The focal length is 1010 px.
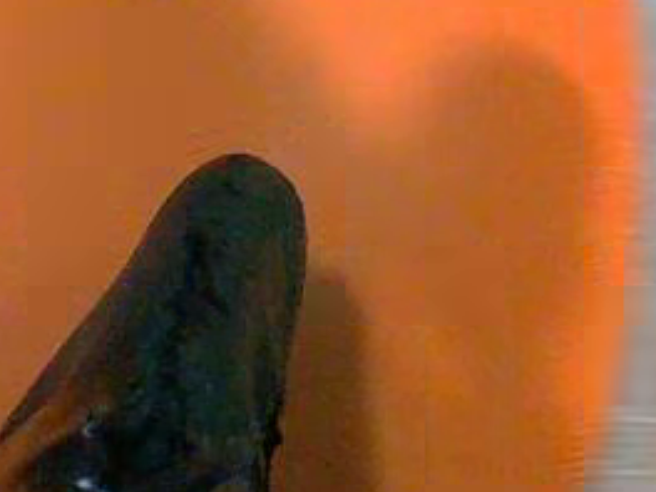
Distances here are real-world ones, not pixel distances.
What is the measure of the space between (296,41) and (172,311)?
0.06 m

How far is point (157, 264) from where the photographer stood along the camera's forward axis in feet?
0.26

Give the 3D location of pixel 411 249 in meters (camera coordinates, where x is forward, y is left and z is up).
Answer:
(0.120, -0.010, 0.000)

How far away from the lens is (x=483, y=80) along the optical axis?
0.13 metres

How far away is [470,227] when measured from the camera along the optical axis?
4.83 inches

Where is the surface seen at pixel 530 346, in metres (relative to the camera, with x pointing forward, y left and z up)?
(0.117, -0.024, -0.012)

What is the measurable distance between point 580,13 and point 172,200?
7.7cm

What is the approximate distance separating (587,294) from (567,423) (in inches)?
0.66

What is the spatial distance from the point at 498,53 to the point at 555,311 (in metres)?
0.04

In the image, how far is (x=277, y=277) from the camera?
94 mm

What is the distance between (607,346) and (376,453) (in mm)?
31

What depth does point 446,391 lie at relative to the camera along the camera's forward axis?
11.2 centimetres

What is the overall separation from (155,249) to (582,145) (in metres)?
0.07

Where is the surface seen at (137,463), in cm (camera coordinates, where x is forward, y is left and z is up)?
(6.7, 1.2, -1.4)

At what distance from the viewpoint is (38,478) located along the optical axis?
0.06 meters

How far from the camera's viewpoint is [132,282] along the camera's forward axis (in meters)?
0.08

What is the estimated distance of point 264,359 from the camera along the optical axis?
8.6 cm

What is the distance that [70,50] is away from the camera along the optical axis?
0.12m
